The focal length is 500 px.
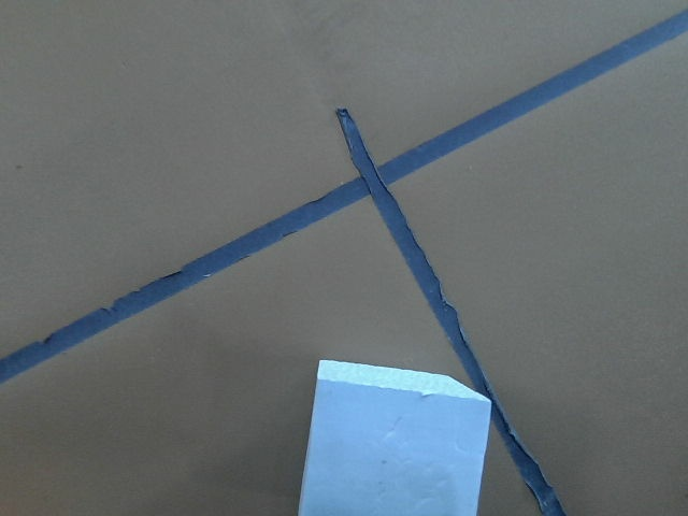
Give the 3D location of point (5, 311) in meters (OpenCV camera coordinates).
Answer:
(-0.153, 0.023, 0.226)

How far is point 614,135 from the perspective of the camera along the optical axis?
0.24 m

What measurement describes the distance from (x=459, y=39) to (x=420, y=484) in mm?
200

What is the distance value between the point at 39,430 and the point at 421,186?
0.675ft

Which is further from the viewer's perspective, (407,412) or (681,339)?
(681,339)

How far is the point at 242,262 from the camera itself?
0.23 m

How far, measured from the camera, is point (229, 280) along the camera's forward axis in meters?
0.23

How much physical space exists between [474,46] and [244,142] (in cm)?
12.1

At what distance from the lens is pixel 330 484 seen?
0.543 ft

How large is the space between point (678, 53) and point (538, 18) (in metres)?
0.07

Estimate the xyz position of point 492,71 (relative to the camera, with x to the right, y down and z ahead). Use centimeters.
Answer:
(7.2, -9.2, 24.2)

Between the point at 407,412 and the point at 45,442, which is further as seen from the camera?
the point at 45,442

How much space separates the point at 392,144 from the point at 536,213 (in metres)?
0.08

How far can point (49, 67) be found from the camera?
0.23 metres

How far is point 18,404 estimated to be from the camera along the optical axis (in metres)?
0.22

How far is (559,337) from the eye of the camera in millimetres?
232

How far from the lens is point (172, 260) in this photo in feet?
0.75

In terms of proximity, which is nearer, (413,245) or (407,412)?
(407,412)

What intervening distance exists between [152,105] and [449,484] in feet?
0.68

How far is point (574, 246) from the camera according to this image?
236mm

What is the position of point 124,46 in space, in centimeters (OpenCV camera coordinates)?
(-10.5, -10.2, 23.7)
